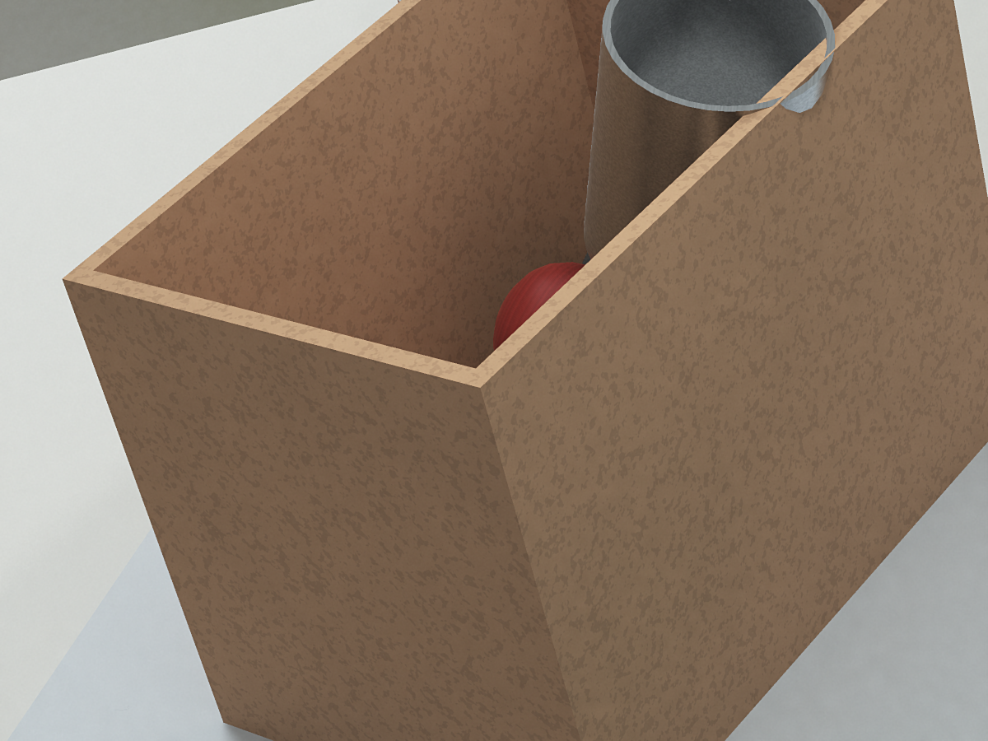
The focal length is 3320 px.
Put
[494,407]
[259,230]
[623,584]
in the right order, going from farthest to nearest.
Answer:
[259,230], [623,584], [494,407]

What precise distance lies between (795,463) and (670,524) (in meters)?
0.08

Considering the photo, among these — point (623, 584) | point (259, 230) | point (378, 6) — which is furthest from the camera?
point (378, 6)

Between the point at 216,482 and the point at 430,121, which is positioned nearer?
the point at 216,482

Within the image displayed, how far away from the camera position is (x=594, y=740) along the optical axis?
3.925 ft

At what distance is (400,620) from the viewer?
1.22m

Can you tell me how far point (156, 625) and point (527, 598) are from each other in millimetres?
296

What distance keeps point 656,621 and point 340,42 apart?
665 millimetres

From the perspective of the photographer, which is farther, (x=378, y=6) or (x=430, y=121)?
(x=378, y=6)

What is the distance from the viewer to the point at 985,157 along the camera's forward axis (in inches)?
61.45

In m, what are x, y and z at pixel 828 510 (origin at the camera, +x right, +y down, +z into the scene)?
(0.130, 0.055, 1.291)

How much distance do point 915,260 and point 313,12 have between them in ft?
2.02

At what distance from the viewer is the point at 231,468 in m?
1.23

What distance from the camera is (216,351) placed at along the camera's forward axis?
3.895ft

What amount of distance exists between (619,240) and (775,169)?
0.287 ft

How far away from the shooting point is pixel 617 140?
1.24 meters

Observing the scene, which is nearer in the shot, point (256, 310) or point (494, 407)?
point (494, 407)

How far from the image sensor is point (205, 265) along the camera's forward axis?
1.27 m

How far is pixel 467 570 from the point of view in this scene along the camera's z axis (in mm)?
1170

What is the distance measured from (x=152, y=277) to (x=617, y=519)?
0.673 feet

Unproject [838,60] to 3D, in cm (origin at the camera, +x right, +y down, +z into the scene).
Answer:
(12.8, -11.5, 123.3)

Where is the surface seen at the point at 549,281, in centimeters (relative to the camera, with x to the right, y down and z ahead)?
(2.2, -3.6, 133.1)

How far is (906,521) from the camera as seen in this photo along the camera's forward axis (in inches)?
52.75
